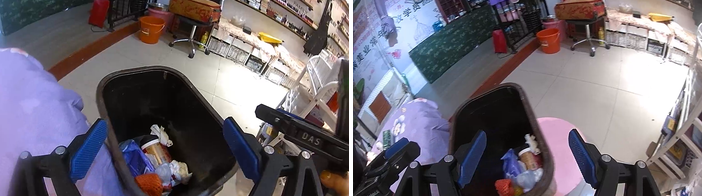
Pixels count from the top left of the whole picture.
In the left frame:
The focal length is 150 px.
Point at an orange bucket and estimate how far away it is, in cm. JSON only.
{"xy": [152, 30], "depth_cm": 159.8}
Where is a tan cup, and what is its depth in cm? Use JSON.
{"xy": [155, 149], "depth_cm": 42.2}
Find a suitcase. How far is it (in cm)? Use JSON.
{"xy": [194, 9], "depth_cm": 136.3}
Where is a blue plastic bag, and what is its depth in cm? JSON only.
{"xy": [133, 157], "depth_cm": 38.3}
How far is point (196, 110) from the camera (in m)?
0.325
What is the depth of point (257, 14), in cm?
160.1
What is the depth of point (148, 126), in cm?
47.5
